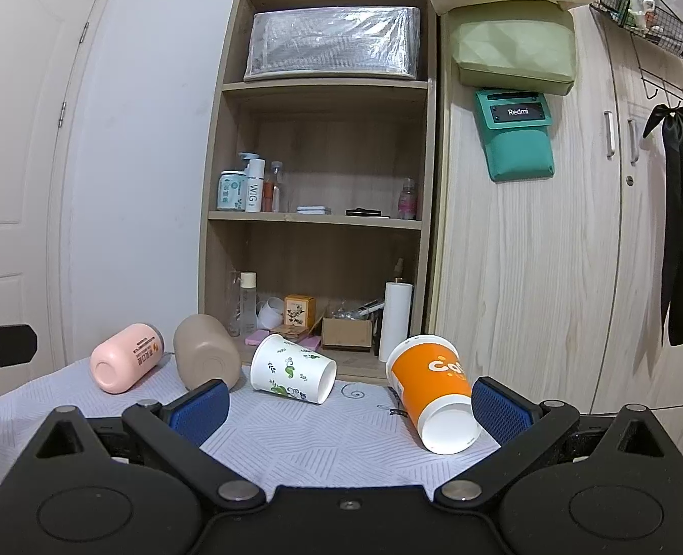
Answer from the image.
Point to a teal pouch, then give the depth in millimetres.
(515, 135), 593 mm
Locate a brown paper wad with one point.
I'd need a view that shows the brown paper wad, and this one doesn't.
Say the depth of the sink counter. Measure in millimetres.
I can't see the sink counter here.
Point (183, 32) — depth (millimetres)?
About 1108 mm from the camera.
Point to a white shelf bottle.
(253, 186)
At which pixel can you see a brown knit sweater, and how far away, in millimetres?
I can't answer that: there isn't a brown knit sweater in the photo.
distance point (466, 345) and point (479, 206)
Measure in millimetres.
roughly 260 mm
